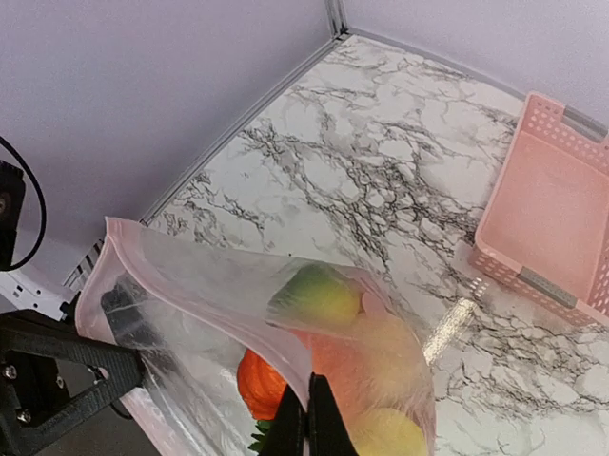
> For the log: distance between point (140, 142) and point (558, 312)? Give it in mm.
around 702 millimetres
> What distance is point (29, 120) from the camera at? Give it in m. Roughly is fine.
around 0.37 metres
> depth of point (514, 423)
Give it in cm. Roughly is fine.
around 29 centimetres
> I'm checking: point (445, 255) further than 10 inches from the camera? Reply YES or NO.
YES
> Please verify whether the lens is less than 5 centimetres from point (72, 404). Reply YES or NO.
NO
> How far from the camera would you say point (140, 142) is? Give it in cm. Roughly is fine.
around 54 centimetres
